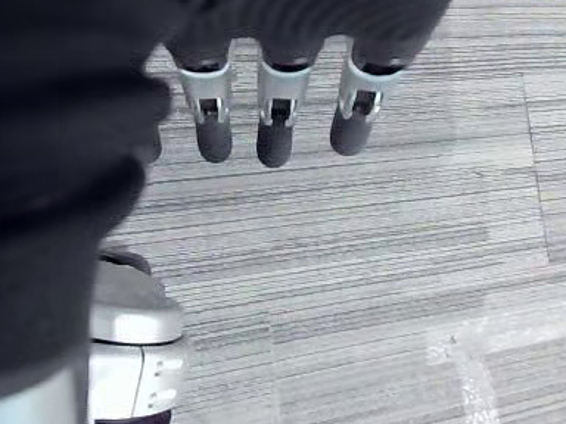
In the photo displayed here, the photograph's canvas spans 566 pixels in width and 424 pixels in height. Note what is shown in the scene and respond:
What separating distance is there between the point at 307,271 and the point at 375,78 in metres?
0.523

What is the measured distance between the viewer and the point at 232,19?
0.276ft

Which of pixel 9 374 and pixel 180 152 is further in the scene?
pixel 180 152

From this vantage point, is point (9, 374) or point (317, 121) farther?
point (317, 121)

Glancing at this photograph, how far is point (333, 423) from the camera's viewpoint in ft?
2.142

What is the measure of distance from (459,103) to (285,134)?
0.622 metres

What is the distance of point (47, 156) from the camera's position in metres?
0.058

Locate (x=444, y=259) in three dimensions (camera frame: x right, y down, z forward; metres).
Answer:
(0.231, 0.069, 0.718)

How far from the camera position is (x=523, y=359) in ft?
2.477

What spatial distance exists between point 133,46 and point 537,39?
86.9 centimetres

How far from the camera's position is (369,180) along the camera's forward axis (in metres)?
0.682

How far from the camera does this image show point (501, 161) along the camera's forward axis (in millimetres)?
754

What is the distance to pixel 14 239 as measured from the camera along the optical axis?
0.058 metres

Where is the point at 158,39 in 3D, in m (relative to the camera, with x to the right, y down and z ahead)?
(-0.018, -0.025, 0.066)

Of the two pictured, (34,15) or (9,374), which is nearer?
(34,15)

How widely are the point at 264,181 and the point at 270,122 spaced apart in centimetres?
45.8

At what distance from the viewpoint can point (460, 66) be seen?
735mm
